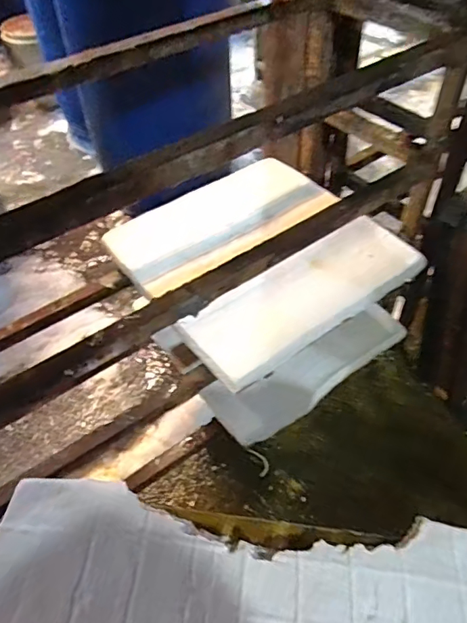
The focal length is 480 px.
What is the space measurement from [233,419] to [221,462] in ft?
0.967

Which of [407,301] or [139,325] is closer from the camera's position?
[139,325]

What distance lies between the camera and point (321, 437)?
1364mm

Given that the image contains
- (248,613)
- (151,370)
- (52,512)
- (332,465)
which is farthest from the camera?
(151,370)

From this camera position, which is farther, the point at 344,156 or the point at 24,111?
the point at 24,111

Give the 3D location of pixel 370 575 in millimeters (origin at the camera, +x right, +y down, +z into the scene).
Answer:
(132, 253, 463)

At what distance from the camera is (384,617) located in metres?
0.442

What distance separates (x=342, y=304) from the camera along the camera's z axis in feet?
3.260

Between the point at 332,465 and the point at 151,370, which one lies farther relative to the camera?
the point at 151,370

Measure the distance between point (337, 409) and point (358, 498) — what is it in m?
0.254

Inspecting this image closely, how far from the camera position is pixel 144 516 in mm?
501

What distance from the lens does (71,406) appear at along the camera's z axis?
1454mm

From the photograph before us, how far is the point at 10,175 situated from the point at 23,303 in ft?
2.385

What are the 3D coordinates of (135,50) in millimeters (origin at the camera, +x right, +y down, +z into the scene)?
(-165, -437, 809)

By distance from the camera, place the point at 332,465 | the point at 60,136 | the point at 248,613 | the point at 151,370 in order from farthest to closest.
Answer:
the point at 60,136 → the point at 151,370 → the point at 332,465 → the point at 248,613

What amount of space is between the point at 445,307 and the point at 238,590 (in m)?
1.007

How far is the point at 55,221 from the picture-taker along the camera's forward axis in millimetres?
536

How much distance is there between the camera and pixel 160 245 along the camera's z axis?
1.097 metres

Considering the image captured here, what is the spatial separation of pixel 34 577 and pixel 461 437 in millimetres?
1267

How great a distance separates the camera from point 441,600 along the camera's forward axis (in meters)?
0.451

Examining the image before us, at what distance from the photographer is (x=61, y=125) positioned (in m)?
2.446

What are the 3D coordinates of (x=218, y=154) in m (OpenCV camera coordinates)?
(-0.019, -0.199, 0.612)

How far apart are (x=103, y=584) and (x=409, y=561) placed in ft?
0.973
